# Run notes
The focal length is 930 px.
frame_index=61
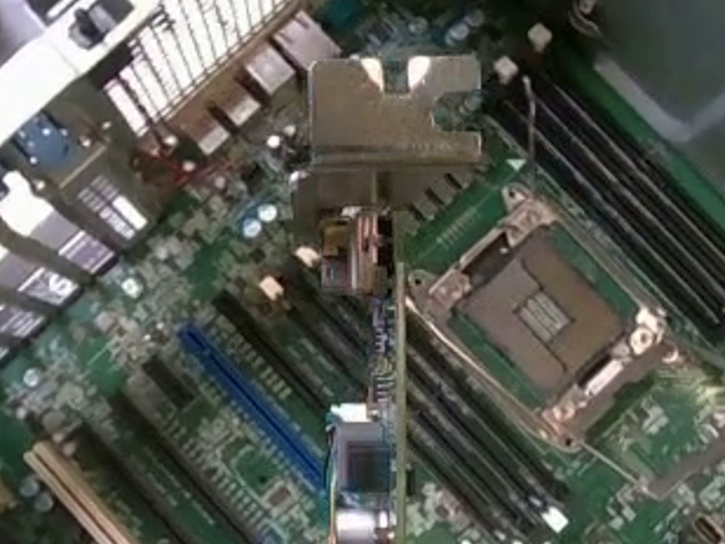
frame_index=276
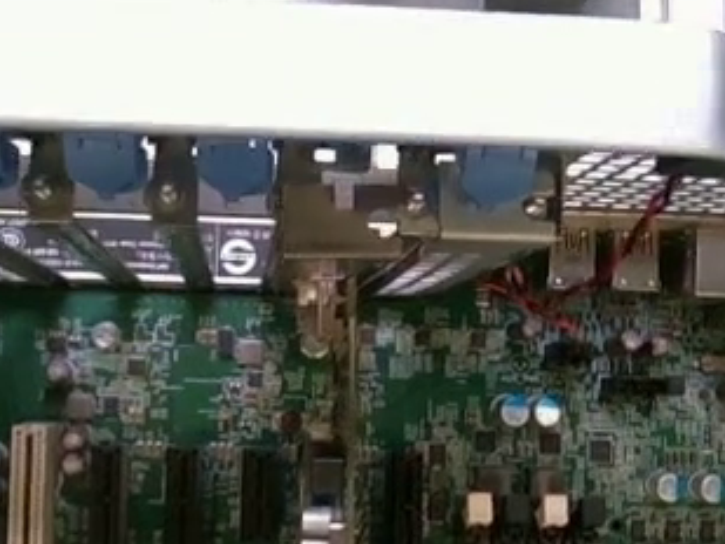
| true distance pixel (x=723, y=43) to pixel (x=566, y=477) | 6.7 in |
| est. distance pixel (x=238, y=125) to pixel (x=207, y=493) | 6.4 in |
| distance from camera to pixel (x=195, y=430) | 10.0 in |
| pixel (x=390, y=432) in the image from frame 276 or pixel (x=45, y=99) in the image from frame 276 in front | pixel (x=45, y=99) in the image from frame 276 |
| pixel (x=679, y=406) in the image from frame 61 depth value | 15.5 in |
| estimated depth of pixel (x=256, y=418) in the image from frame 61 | 15.0 in |
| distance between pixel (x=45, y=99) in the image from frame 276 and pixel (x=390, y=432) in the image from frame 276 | 6.8 in |
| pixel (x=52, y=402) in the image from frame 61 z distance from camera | 15.3 in |
